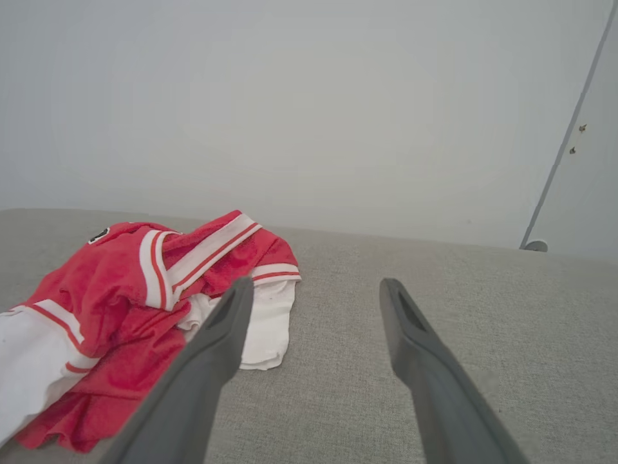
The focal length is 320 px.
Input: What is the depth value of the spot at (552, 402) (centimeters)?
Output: 22.5 centimeters
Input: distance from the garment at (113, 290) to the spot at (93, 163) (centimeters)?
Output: 54.6 centimeters
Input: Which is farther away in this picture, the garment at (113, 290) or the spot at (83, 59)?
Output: the spot at (83, 59)
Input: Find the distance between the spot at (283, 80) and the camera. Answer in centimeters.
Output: 50.3 centimeters
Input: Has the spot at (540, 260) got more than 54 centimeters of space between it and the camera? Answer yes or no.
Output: no
